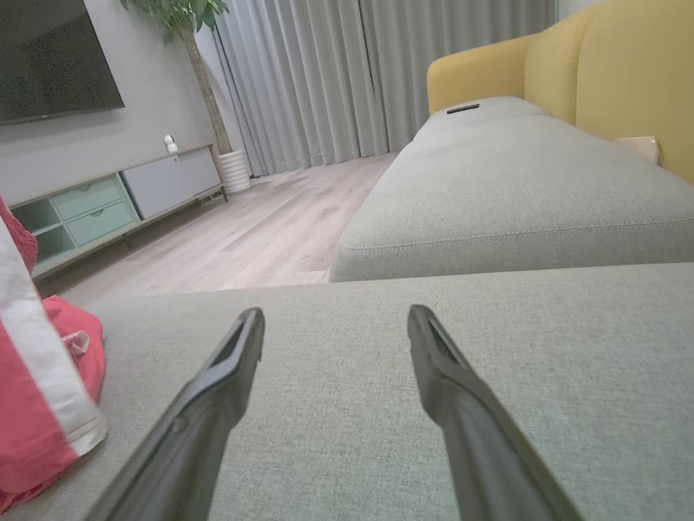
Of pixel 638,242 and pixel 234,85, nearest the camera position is pixel 638,242.
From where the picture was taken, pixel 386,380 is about 0.22 metres away.
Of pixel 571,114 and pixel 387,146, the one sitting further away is pixel 387,146.
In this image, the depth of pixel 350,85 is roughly 3.53 metres.
